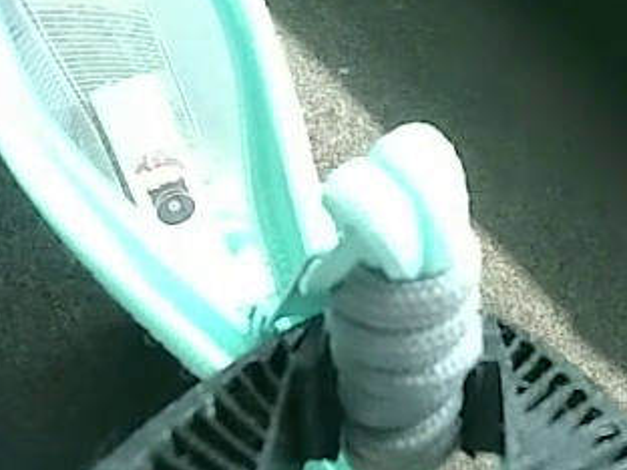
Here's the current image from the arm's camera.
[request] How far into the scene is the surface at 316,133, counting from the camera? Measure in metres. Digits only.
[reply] 0.372
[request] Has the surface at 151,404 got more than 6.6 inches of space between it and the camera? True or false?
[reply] true
